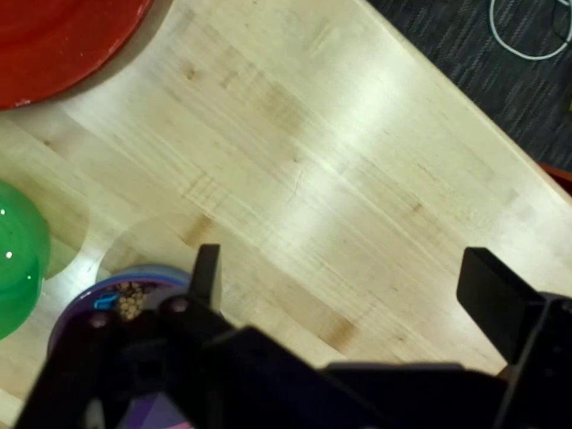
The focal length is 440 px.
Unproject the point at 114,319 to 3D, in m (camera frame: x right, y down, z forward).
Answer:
(-0.042, 0.025, 0.104)

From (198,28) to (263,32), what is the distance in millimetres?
43

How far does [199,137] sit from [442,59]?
3.950 feet

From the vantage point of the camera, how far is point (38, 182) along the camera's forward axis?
292mm

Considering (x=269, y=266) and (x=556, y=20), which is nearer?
(x=269, y=266)

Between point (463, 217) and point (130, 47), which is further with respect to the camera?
point (463, 217)

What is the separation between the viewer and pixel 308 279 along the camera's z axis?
1.095ft

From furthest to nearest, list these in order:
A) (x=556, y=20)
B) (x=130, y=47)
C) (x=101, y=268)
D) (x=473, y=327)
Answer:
(x=556, y=20) > (x=473, y=327) > (x=101, y=268) > (x=130, y=47)

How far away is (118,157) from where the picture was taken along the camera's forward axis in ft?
0.967

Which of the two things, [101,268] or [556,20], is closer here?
[101,268]

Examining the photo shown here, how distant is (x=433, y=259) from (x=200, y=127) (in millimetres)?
201

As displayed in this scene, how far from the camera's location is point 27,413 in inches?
3.01

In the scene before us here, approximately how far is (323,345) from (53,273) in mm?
212

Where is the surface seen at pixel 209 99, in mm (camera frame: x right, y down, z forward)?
(-52, -78, 292)

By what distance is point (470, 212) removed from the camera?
0.336 metres

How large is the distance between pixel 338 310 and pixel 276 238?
0.078 meters

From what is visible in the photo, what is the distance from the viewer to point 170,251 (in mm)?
314

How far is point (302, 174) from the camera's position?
31.2 centimetres

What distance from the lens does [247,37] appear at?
0.286 m

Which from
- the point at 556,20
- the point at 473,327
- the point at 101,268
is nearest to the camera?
the point at 101,268

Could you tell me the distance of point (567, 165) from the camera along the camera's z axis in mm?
1441

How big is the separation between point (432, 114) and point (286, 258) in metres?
0.146

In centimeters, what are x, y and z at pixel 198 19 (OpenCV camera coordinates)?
(-5.7, -12.6, 27.9)
